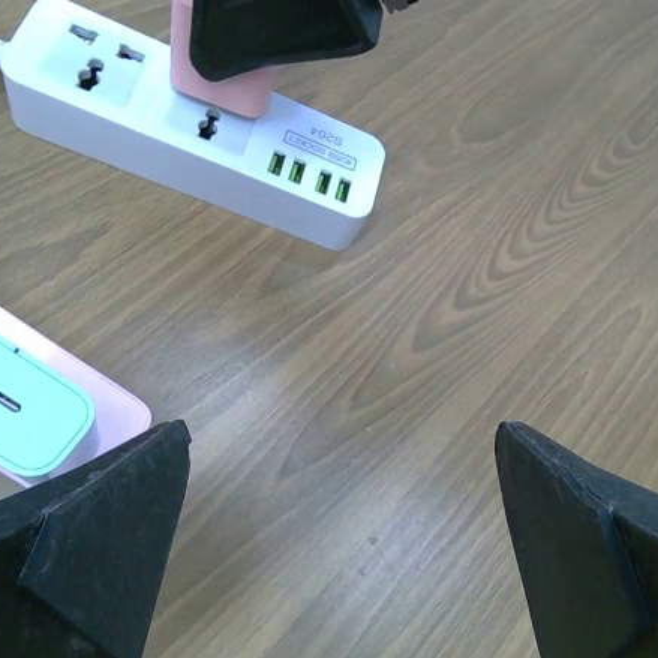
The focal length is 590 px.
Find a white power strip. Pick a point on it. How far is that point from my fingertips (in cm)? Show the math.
Where the fingertips would meet: at (342, 432), depth ≈ 14.9 cm
White power strip: at (86, 78), depth ≈ 23.5 cm
Ahead = object depth − fingertip depth = 23.5 − 14.9 = 8.6 cm
Right of the fingertips ≈ -10.7 cm
Down from the fingertips ≈ -13.3 cm
Straight-line distance = √(ahead² + right² + down²) = √(8.6² + (-10.7)² + (-13.3)²) = 19.1 cm
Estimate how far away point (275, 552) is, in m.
0.23
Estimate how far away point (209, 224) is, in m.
0.27
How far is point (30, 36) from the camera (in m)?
0.23
